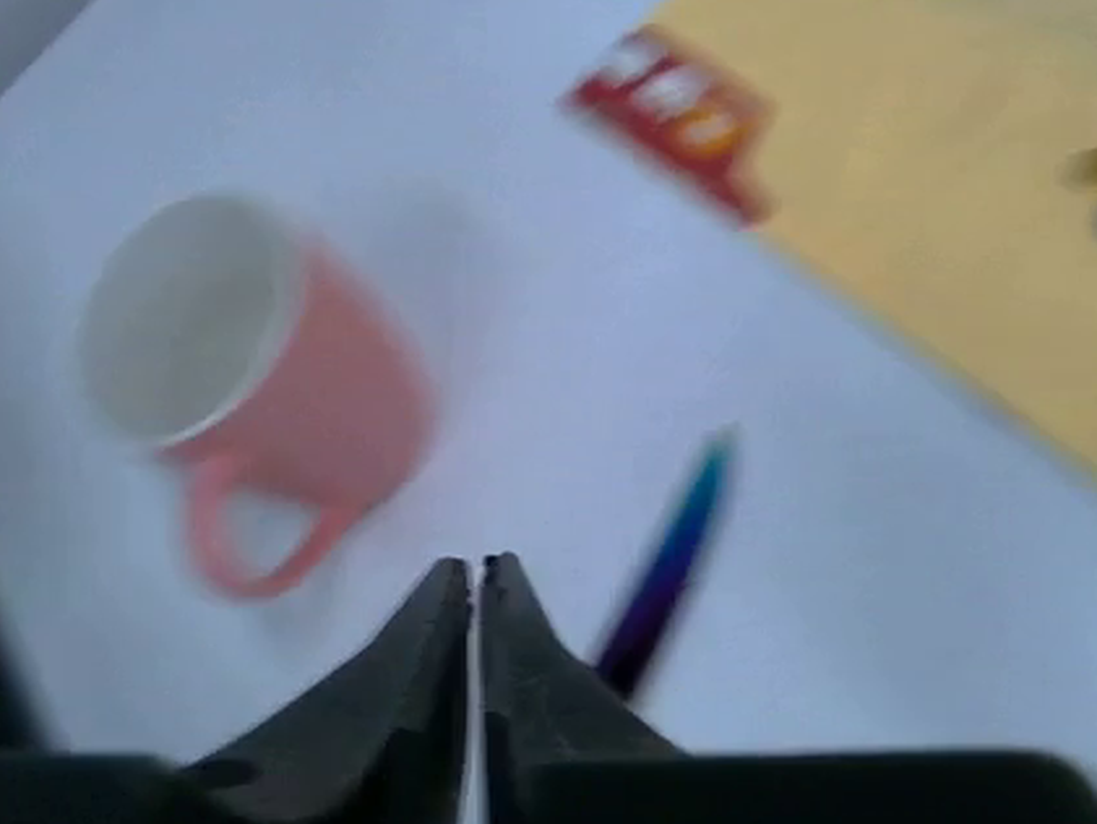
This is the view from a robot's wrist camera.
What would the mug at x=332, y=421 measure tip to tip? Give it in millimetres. 115 millimetres
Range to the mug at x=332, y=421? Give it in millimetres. 303 millimetres
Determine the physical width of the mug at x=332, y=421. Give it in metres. 0.078 metres
